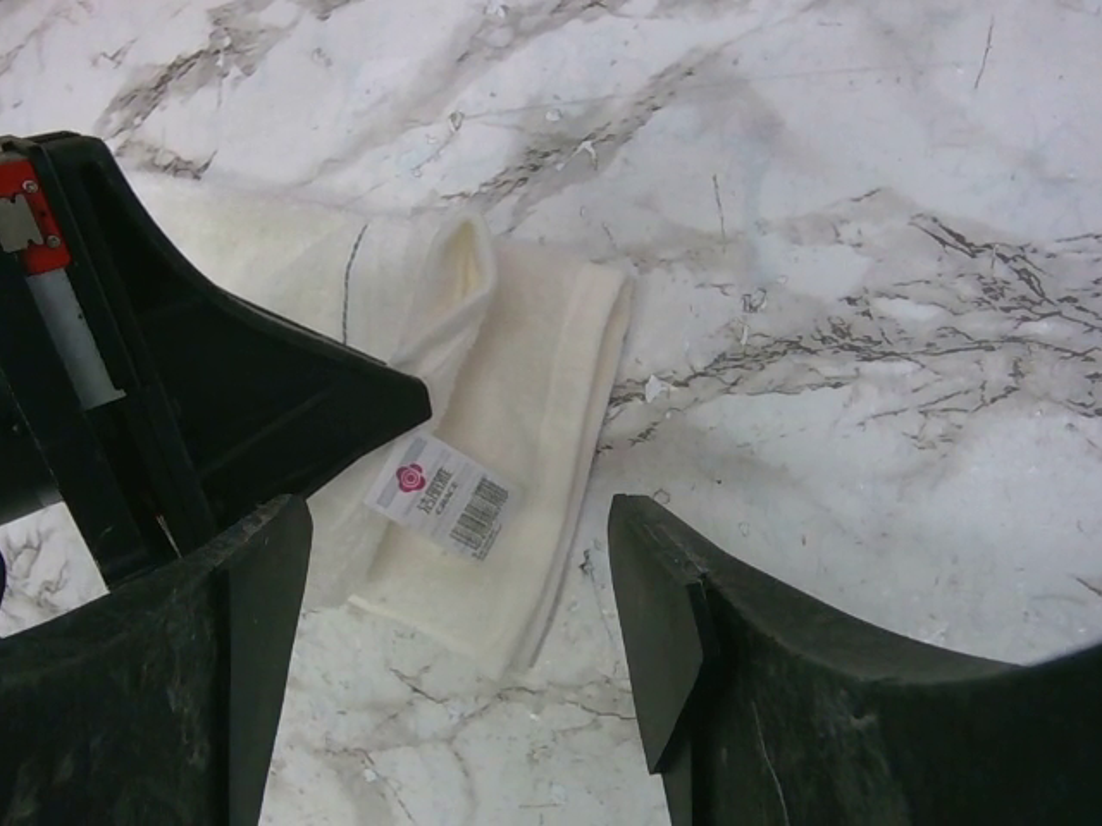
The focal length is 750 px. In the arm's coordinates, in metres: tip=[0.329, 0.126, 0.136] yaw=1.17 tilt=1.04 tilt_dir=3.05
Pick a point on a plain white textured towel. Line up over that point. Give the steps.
Plain white textured towel: pixel (517, 377)
Where the gripper would land: (633, 497)
Gap right in the image ≈ -0.042 m
Gap up in the image ≈ 0.044 m
Image right, in the arm's axes = (cos(yaw), sin(yaw)) = (cos(1.17), sin(1.17)) = (0.390, 0.921)
Image up, in the arm's axes = (-sin(yaw), cos(yaw)) = (-0.921, 0.390)
Move = gap right × image right + gap up × image up = -0.042 × (0.390, 0.921) + 0.044 × (-0.921, 0.390) = (-0.057, -0.022) m
New position = tip + move = (0.329, 0.126) + (-0.057, -0.022) = (0.272, 0.104) m
Length of the move = √((-0.057)² + (-0.022)²) = 0.061 m
Lined up before the move (within 0.02 m)? 0.061 ≥ 0.02, so no
